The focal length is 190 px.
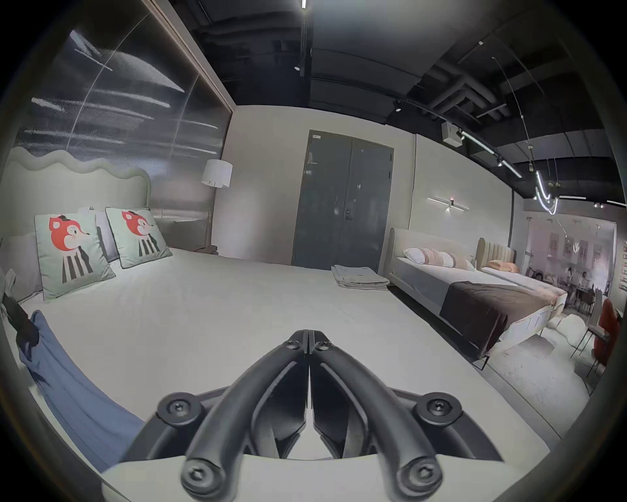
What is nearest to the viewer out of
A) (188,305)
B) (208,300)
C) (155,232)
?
(188,305)

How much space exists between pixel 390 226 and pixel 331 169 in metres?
1.33

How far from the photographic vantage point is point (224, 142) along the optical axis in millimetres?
2519

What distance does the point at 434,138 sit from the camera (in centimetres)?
267.4

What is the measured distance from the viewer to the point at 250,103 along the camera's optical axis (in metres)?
2.42

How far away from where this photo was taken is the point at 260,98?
241.1cm

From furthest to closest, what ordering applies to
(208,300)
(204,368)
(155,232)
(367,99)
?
(367,99)
(155,232)
(208,300)
(204,368)

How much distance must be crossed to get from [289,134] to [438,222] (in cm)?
299.9

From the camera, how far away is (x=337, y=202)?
2.79 metres

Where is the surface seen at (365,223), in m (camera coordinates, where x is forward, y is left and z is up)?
(2.864, -0.836, 0.461)

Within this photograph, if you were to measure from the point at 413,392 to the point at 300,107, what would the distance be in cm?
353.0

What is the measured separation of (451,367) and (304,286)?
2.365ft

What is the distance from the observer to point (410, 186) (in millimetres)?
2795

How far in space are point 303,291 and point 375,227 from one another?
2.36m

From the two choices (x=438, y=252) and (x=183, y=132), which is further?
(x=438, y=252)

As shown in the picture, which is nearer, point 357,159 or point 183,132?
point 183,132

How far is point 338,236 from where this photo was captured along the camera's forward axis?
9.424ft

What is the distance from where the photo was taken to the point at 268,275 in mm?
1005

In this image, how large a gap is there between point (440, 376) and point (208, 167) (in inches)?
100.41

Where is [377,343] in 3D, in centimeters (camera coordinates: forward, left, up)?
(49.7, -19.4, -27.6)

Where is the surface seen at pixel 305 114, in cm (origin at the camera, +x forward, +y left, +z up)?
(251.7, 12.7, 225.5)

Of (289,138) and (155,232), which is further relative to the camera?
(289,138)

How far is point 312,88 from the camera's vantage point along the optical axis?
6.500 ft
